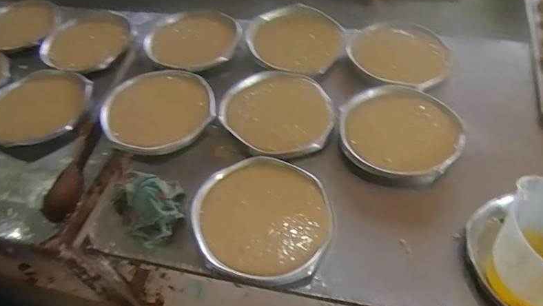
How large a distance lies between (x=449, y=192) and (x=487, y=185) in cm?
6.2

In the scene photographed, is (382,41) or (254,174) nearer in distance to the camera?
(254,174)

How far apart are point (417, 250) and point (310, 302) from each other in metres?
0.254

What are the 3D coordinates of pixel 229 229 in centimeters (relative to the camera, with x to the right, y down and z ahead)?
(-6.0, 10.9, 56.7)

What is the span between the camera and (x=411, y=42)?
82.2cm

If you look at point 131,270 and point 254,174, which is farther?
point 131,270

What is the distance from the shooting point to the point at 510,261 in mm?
449

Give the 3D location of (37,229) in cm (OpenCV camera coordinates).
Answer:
(-36.4, 12.0, 61.9)

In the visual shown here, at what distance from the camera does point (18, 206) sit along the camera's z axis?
65.4 centimetres

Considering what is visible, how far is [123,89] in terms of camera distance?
0.761 meters

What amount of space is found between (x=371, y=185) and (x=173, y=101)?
41.4 cm

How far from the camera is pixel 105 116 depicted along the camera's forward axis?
2.367 ft

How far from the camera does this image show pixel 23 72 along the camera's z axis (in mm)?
879

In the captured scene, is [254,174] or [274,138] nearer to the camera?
[254,174]

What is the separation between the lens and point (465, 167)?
657 mm

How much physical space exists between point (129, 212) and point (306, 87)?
387 mm

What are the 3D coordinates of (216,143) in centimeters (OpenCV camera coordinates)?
(-9.6, -1.6, 69.8)

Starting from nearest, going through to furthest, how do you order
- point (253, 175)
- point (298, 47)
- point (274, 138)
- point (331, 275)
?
1. point (331, 275)
2. point (253, 175)
3. point (274, 138)
4. point (298, 47)

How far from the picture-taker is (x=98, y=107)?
2.464 feet

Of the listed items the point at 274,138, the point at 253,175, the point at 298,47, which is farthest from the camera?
the point at 298,47

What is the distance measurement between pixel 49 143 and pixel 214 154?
1.010 ft

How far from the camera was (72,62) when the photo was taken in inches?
34.87

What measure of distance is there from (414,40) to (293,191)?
0.453 meters
